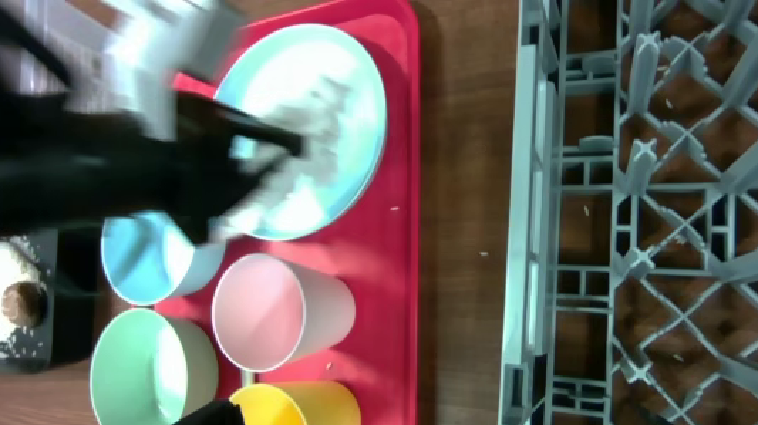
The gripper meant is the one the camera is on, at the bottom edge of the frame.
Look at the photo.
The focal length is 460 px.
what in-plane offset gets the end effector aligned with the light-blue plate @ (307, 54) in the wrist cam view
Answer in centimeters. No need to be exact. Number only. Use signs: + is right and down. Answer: -10, -6
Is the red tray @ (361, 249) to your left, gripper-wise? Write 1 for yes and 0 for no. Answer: 1
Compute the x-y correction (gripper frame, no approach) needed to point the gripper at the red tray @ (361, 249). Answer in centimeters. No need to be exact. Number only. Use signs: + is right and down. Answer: -5, 8
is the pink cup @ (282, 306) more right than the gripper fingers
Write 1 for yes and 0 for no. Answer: 0
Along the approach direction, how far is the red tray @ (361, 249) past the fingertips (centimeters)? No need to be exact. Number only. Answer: 27
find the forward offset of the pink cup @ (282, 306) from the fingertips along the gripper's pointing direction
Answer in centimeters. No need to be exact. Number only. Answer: 23
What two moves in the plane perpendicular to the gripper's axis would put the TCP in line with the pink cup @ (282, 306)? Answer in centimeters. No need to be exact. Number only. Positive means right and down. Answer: -11, 11
